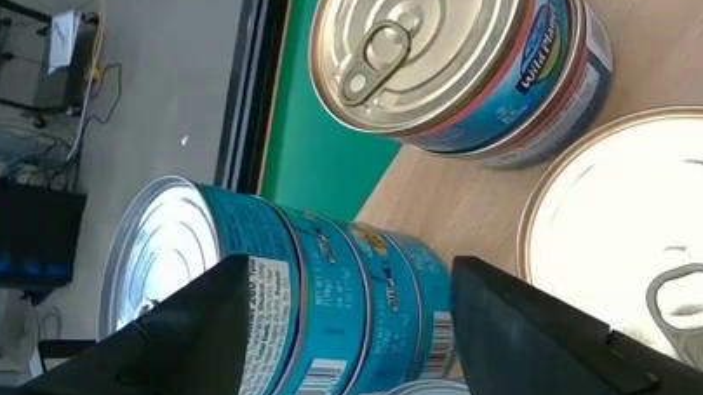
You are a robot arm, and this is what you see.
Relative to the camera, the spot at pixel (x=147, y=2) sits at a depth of 225.8 centimetres.
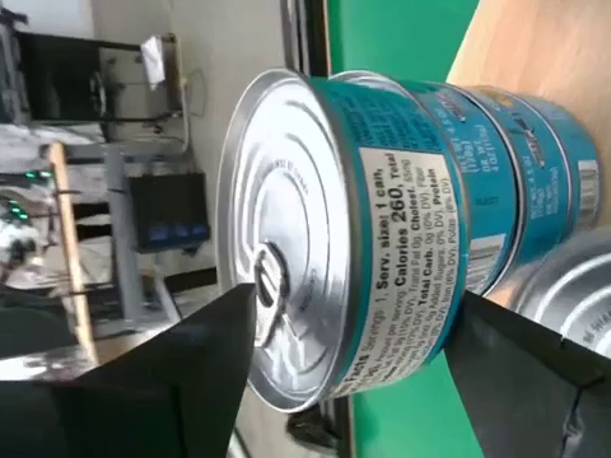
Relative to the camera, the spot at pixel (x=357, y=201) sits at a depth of 8.0 centimetres.
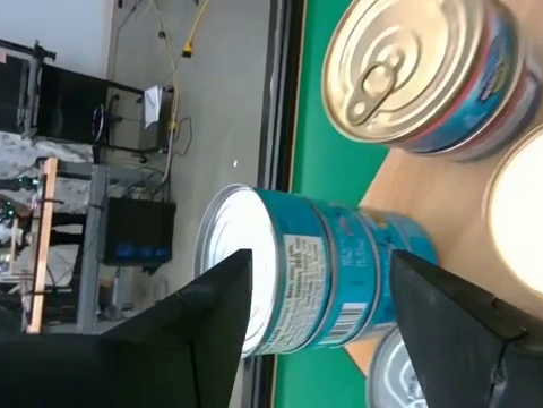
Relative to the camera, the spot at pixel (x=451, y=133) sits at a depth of 16.5 centimetres.
